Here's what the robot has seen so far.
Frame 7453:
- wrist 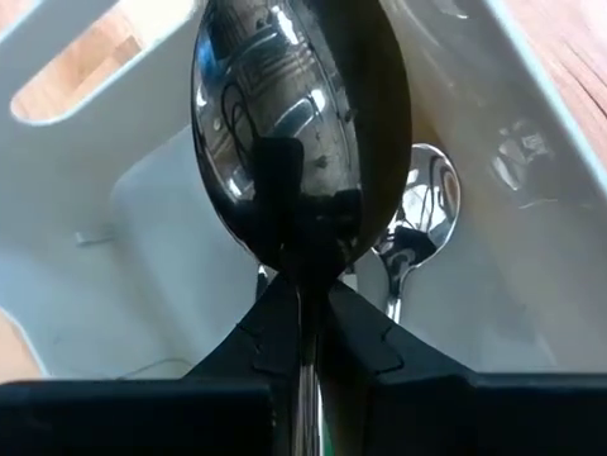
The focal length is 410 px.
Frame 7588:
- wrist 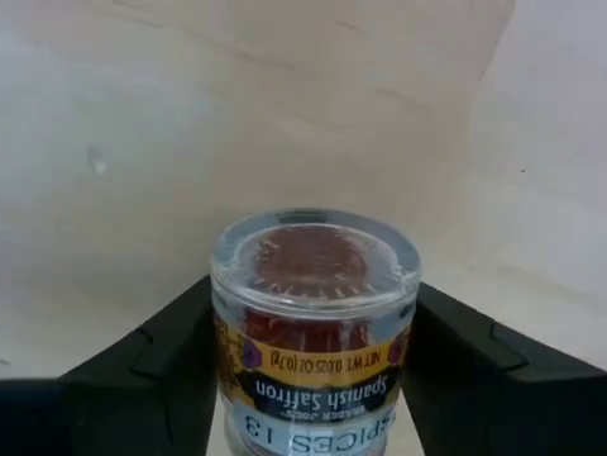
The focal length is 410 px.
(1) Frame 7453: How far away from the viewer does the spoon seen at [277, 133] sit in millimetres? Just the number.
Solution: 85
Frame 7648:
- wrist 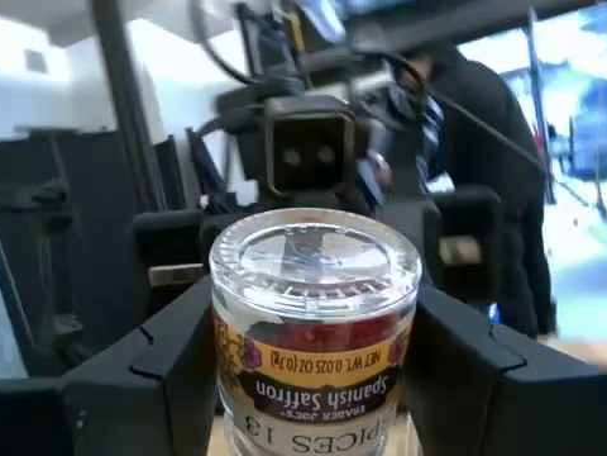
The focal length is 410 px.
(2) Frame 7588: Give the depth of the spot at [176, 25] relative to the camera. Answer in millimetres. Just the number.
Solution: 87
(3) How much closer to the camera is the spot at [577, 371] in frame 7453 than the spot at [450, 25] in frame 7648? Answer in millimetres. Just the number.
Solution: 3486
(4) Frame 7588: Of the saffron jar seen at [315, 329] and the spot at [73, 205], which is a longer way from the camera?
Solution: spot at [73, 205]
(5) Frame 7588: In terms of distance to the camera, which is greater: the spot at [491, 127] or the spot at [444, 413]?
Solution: spot at [491, 127]
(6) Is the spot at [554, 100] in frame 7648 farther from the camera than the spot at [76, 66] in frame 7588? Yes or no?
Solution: yes
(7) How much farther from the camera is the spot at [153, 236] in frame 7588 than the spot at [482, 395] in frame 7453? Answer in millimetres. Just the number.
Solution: 69
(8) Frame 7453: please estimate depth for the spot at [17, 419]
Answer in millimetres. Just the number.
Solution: 34
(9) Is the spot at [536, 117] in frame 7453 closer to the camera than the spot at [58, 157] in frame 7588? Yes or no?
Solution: no
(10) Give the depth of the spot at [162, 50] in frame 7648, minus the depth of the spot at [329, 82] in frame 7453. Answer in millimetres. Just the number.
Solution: 3776
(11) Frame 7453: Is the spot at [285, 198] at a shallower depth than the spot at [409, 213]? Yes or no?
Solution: yes
